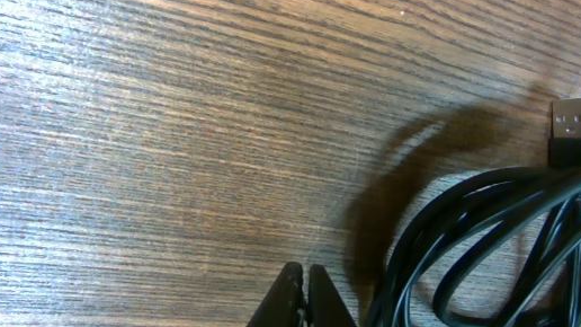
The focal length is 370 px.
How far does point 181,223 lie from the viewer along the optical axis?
0.102 meters

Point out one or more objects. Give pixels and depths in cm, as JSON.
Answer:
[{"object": "silver-and-black USB plug", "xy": [573, 124], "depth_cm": 10.7}]

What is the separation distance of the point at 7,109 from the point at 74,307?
54mm

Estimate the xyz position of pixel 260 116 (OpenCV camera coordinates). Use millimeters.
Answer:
(-8, -13, 98)

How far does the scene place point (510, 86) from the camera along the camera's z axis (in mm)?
110

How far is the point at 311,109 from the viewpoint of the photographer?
10.0 cm

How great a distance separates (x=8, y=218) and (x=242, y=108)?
2.50 inches

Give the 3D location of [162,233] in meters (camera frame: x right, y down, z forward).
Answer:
(-0.035, 0.019, 0.101)

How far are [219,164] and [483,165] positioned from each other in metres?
0.083

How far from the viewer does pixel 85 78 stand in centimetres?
8.9

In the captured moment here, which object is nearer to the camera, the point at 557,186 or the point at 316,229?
the point at 557,186

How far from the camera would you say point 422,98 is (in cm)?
10.5

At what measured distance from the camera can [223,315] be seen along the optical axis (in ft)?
0.363

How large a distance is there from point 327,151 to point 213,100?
34 mm

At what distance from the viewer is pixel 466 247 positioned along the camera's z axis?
0.119 m

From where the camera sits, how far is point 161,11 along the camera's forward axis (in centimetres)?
8.8

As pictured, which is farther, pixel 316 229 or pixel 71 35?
pixel 316 229
